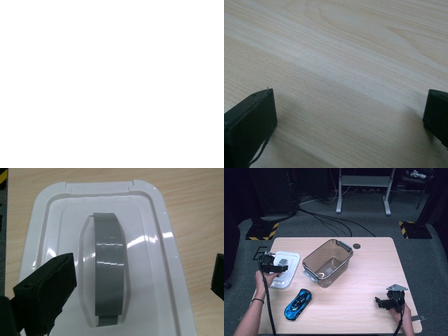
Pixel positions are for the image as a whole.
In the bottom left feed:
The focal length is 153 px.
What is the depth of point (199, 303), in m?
0.16
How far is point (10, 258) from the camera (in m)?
0.17
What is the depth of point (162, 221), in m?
0.19
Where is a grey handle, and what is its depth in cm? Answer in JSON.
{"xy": [109, 269], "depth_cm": 12.7}
